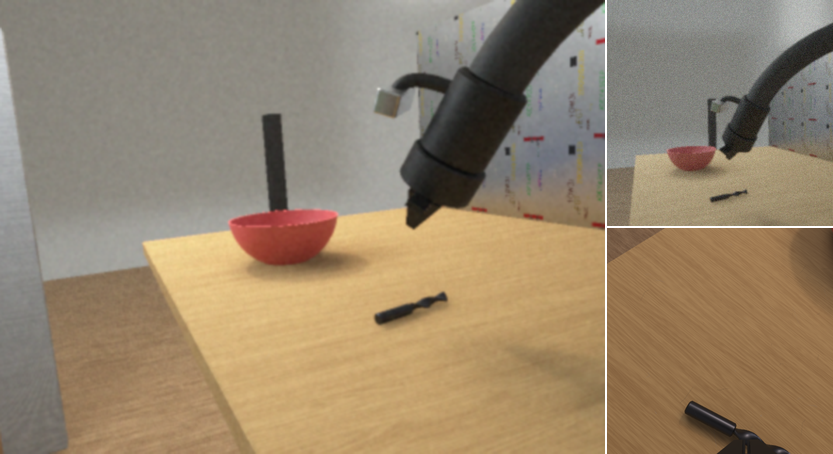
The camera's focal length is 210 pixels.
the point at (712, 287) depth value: 10.0 in.
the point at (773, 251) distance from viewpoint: 11.1 in.
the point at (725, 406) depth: 8.1 in.
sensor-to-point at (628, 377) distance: 8.4 in.
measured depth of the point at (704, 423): 7.6 in.
